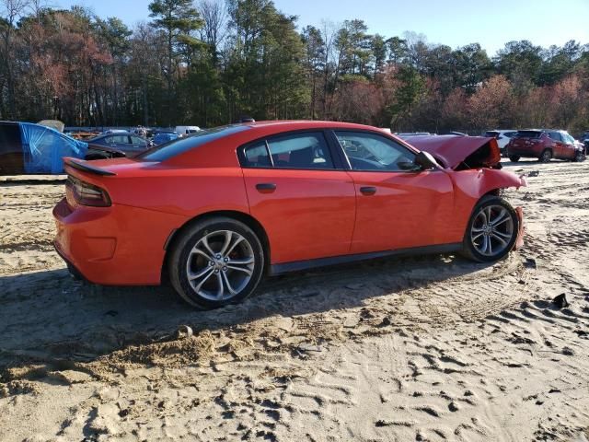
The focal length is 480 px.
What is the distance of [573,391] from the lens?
2.74 metres

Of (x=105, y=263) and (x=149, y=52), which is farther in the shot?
(x=149, y=52)

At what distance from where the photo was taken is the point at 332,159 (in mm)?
4246

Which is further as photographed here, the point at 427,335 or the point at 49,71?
the point at 49,71

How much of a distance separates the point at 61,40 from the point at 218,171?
2524 inches

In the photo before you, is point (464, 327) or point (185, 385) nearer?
point (185, 385)

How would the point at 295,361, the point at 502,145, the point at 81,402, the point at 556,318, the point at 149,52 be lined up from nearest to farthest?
the point at 81,402 → the point at 295,361 → the point at 556,318 → the point at 502,145 → the point at 149,52

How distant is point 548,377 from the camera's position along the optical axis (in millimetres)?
2891

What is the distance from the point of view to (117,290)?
4.15 m

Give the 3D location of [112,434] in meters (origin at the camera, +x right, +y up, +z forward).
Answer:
(-0.88, -1.03, 2.31)

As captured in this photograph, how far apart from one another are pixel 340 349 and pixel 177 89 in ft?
216

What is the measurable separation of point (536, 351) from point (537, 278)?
1668 mm

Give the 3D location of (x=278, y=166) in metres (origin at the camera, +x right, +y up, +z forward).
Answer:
(-0.13, 0.46, 4.00)

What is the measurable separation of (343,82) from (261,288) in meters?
69.9

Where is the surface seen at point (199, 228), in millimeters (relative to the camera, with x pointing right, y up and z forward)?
(-719, -59, 3613)

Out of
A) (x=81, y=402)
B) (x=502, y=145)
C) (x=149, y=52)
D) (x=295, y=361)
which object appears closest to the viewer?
(x=81, y=402)

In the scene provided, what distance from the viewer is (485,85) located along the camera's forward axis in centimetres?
6256

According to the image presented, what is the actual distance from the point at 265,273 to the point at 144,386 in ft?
5.01

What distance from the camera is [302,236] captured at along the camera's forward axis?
4008 mm

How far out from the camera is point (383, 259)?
4.51m

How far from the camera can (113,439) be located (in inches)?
89.7

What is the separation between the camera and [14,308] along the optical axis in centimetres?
379

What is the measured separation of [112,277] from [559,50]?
86675 mm
